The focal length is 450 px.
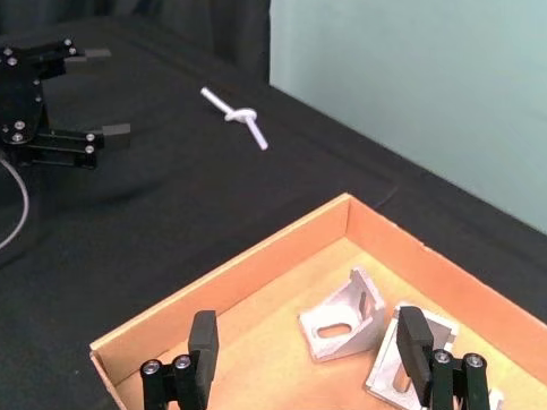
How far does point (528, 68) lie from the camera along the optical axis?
0.594 metres

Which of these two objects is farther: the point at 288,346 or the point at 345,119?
the point at 345,119

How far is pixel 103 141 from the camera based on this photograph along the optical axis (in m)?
0.299

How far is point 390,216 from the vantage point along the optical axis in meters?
0.378

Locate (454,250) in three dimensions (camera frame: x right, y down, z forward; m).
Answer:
(0.142, 0.036, 0.351)

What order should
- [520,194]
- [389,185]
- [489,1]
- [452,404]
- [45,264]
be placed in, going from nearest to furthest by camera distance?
1. [452,404]
2. [45,264]
3. [389,185]
4. [489,1]
5. [520,194]

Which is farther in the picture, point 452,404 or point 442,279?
point 442,279

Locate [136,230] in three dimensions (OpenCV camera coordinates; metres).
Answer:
(-0.109, 0.020, 0.357)

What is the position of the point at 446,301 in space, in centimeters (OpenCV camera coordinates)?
(11.7, 6.5, 30.4)

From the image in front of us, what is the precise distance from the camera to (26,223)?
1.170ft

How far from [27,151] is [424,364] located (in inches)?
10.30

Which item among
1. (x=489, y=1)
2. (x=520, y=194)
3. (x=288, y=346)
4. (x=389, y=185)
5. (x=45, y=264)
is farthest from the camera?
(x=520, y=194)

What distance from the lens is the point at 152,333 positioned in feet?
0.846

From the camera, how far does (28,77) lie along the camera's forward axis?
0.978 ft

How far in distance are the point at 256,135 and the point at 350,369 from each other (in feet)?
0.844

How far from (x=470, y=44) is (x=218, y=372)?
591 mm

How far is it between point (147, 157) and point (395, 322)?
10.96 inches

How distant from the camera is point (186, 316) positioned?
272 mm

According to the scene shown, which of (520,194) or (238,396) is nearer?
(238,396)

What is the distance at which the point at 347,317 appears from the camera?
0.292 metres

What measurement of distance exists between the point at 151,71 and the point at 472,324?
474 millimetres

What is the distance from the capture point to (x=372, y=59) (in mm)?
778

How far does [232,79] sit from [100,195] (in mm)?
251
